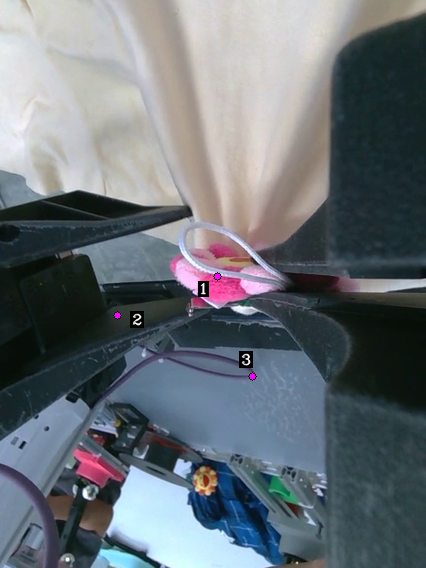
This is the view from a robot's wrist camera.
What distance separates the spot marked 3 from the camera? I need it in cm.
56.0 centimeters

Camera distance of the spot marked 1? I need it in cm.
13.2 centimeters

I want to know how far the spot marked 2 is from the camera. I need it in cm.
21.8 centimeters

